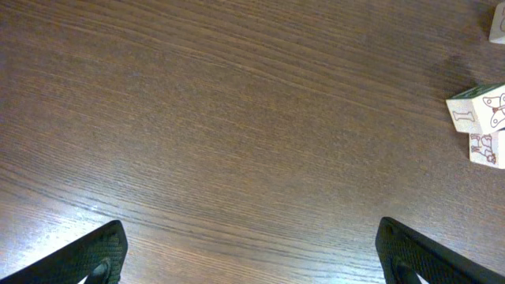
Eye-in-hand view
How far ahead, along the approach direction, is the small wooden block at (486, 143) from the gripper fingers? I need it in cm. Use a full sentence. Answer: Along the gripper's pointing direction, the small wooden block at (486, 143) lies ahead of the fingertips by 11.4 centimetres.
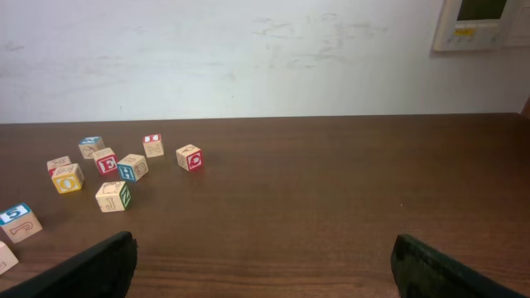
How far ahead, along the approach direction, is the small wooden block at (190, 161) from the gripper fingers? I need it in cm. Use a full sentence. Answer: Along the gripper's pointing direction, the small wooden block at (190, 161) lies ahead of the fingertips by 31.7 centimetres.
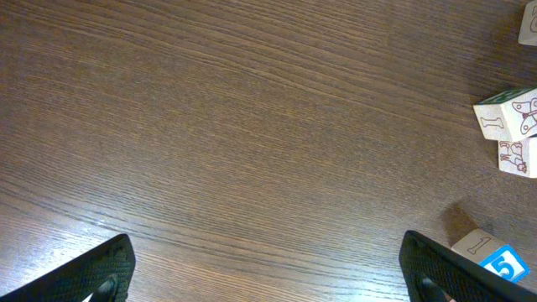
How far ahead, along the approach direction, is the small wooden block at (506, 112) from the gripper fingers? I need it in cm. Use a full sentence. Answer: Along the gripper's pointing direction, the small wooden block at (506, 112) lies ahead of the fingertips by 11.7 centimetres.
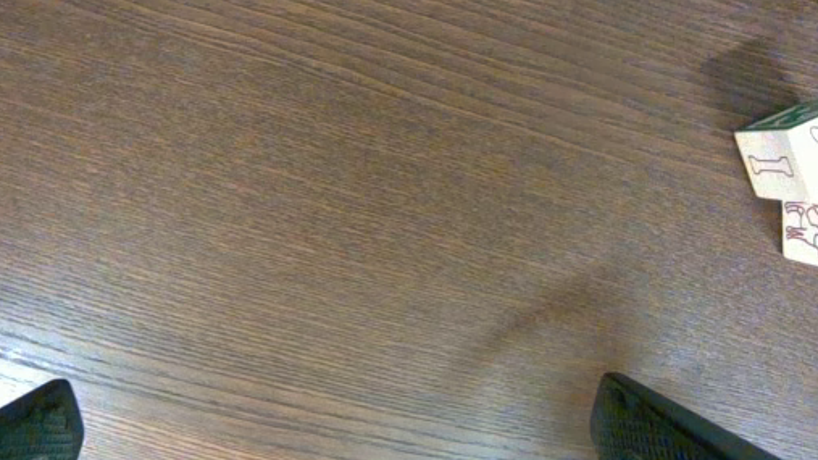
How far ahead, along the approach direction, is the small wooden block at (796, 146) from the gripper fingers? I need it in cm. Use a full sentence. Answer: Along the gripper's pointing direction, the small wooden block at (796, 146) lies ahead of the fingertips by 11.7 centimetres.
